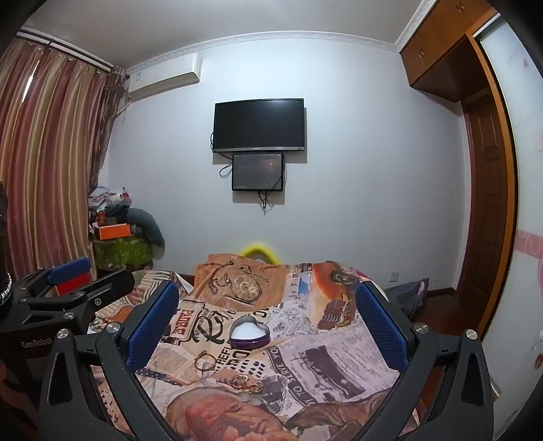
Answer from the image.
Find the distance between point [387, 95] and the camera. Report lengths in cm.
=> That's 135.1 cm.
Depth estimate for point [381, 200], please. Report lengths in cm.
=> Estimated at 150.2 cm.
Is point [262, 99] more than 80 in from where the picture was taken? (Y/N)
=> N
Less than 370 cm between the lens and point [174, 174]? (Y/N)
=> Y
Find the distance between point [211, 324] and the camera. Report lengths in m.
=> Roughly 0.524 m.
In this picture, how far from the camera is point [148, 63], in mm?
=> Its depth is about 1519 mm.
